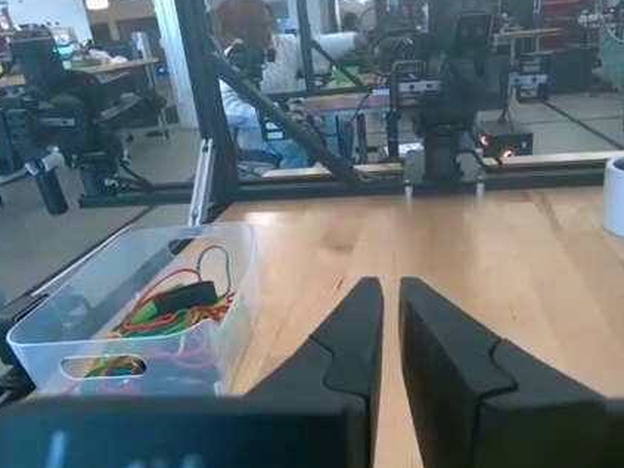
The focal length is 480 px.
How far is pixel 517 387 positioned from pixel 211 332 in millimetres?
288

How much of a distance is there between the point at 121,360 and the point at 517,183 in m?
0.626

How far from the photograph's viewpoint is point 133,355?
0.312 meters

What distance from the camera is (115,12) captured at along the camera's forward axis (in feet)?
13.490

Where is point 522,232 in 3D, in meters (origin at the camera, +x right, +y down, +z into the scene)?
(0.259, -0.002, 0.573)

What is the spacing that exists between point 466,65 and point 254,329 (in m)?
0.383

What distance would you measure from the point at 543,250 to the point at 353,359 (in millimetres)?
521

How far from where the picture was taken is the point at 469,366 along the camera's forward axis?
2.66 inches

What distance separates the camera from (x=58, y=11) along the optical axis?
4.077m

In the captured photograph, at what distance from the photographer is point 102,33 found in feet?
13.606

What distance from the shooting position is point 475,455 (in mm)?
65

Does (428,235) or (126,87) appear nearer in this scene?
(428,235)

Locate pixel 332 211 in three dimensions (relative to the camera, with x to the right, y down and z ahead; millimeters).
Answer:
(32, -34, 726)

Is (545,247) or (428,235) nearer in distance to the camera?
(545,247)

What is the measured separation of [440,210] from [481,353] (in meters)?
0.632

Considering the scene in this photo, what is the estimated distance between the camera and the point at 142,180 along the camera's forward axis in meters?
0.849

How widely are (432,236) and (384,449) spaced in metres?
0.345

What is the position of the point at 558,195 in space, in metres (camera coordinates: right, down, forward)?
(0.362, -0.056, 0.680)

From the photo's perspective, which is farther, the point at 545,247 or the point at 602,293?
the point at 545,247

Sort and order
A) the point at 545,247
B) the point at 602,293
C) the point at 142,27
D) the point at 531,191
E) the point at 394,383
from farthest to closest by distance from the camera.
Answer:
the point at 142,27
the point at 531,191
the point at 545,247
the point at 602,293
the point at 394,383

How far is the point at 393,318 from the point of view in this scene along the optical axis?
17.07 inches

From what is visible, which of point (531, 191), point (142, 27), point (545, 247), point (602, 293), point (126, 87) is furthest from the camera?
point (142, 27)

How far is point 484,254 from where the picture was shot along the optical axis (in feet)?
1.738
